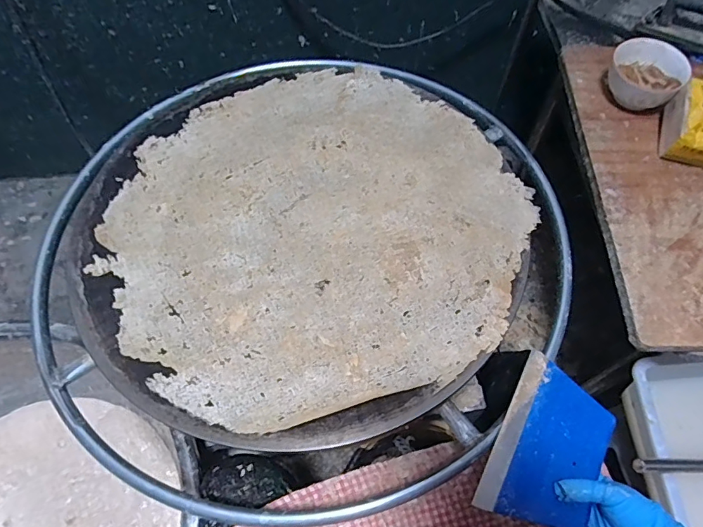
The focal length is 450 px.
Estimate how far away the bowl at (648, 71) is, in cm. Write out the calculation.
Endpoints: (607, 74), (691, 74)
Physical size ≈ 13.8 cm
Apparent size = 691 - 607 = 84 px
Distance from the camera = focal length * physical size / apparent size = 450 * 13.8 / 84 = 73.9 cm
